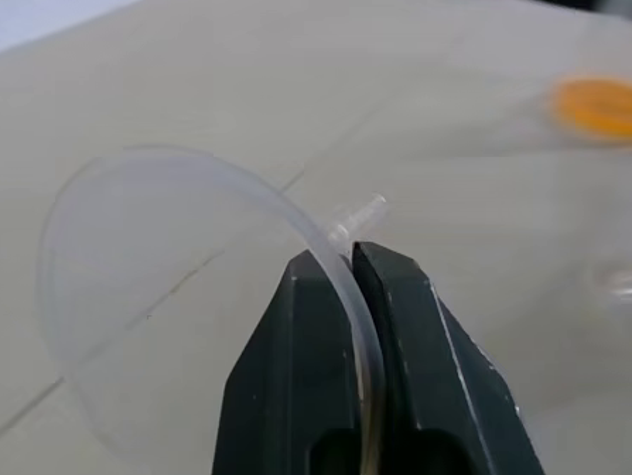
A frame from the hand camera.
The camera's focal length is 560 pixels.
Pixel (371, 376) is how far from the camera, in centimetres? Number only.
7.0
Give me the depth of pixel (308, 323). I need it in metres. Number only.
0.068
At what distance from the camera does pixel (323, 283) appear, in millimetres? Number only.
75
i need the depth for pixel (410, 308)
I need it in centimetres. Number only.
7.1
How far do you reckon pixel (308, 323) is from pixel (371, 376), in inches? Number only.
0.4
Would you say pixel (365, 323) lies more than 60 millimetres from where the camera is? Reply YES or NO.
YES
